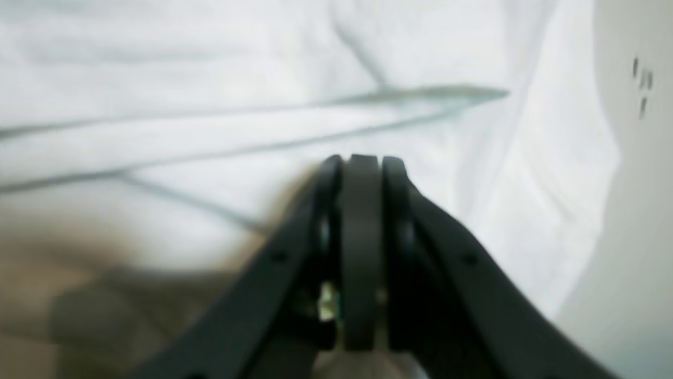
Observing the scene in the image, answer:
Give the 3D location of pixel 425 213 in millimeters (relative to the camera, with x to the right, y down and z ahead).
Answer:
(19, 5, 94)

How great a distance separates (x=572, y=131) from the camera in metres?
0.144

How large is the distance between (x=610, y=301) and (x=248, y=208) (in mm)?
130

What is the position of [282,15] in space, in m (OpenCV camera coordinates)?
(-0.014, -0.045, 0.123)

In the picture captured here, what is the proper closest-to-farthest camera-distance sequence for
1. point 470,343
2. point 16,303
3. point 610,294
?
point 470,343 → point 16,303 → point 610,294

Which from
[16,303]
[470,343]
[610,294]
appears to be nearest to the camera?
[470,343]

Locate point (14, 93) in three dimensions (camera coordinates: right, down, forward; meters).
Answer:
(-0.073, -0.022, 0.111)

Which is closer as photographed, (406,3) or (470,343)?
(470,343)

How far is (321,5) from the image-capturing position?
0.125m

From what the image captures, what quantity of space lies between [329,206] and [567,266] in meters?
0.091

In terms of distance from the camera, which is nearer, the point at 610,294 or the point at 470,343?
the point at 470,343

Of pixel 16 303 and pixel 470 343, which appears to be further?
pixel 16 303

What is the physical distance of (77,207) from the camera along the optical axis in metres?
0.108

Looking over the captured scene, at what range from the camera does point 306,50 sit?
124 millimetres

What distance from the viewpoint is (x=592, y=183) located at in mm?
146

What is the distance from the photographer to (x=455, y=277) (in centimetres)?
7.5

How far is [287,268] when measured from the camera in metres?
0.080

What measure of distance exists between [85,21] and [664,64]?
0.176m

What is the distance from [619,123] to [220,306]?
14.4 cm

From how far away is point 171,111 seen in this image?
11.7 cm

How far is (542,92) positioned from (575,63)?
1.6cm

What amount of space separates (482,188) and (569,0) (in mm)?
65

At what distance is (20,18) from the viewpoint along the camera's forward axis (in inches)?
4.36
